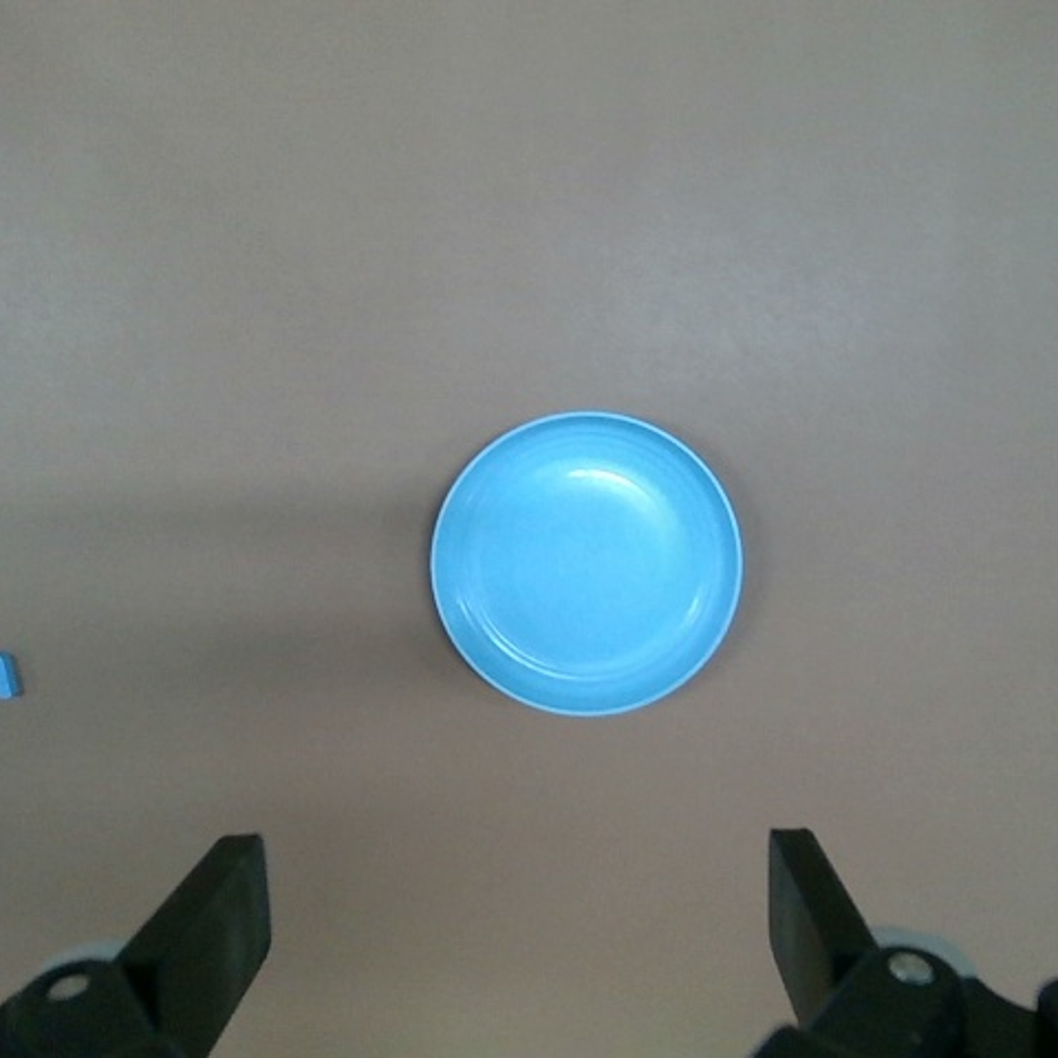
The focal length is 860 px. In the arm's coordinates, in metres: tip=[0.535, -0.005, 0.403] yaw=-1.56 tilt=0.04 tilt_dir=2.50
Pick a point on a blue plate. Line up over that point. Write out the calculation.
Blue plate: pixel (587, 563)
Where the gripper would land: (569, 531)
Offset right in the image ≈ 0.012 m
Offset up in the image ≈ -0.021 m
Image right, in the arm's axes = (cos(yaw), sin(yaw)) = (cos(-1.56), sin(-1.56)) = (0.011, -1.000)
Image up, in the arm's axes = (-sin(yaw), cos(yaw)) = (1.000, 0.011)
Move = offset right × image right + offset up × image up = 0.012 × (0.011, -1.000) + (-0.021) × (1.000, 0.011) = (-0.021, -0.012) m
Target = tip + move = (0.535, -0.005) + (-0.021, -0.012) = (0.514, -0.017) m
Distance to move = √((-0.021)² + (-0.012)²) = 0.024 m
Lined up before the move (within 0.02 m)? 0.024 ≥ 0.02, so no
